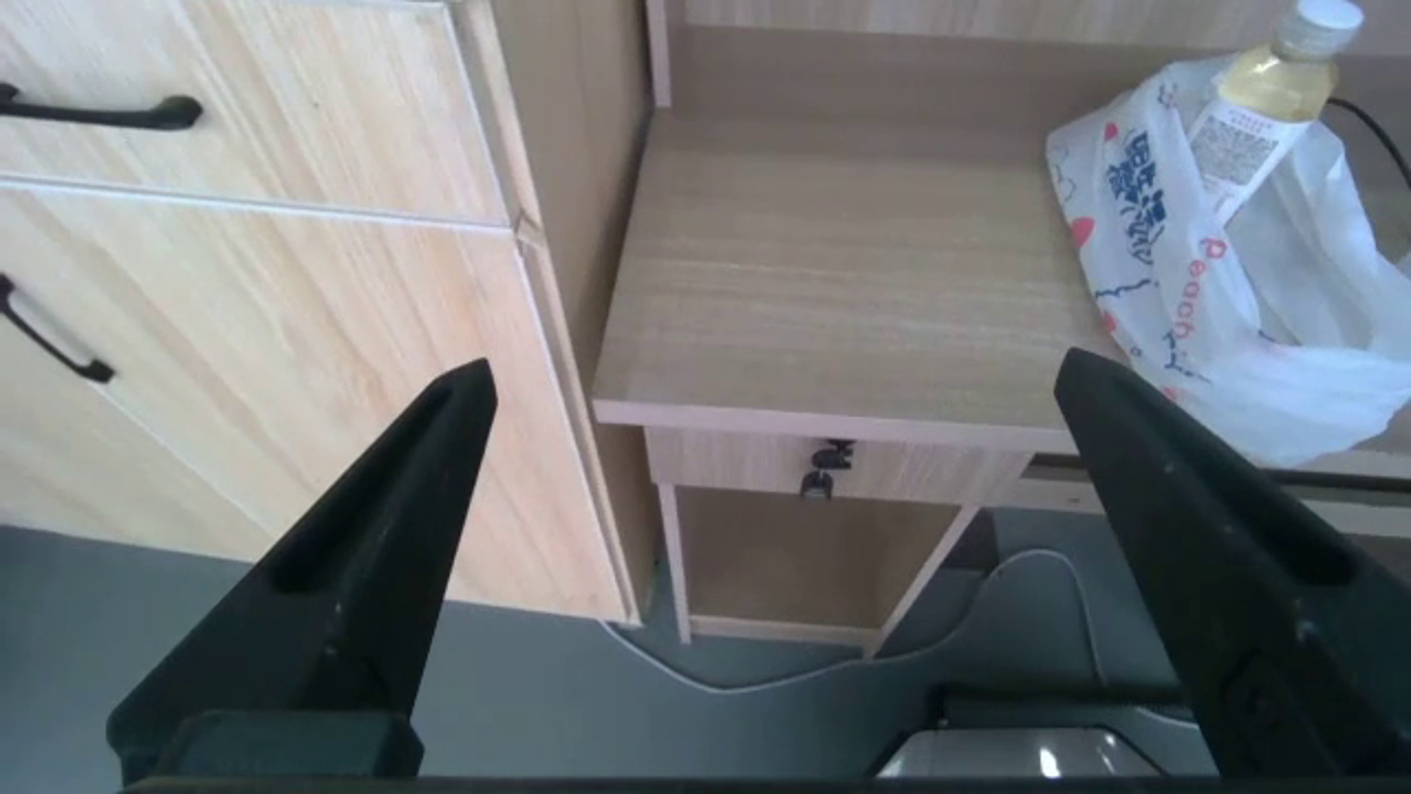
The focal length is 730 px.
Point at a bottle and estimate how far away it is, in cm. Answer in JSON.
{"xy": [1275, 84], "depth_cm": 46.5}
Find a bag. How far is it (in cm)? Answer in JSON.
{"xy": [1202, 312], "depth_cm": 43.4}
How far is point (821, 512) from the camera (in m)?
1.106
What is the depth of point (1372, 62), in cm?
72.5
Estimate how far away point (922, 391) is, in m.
0.500
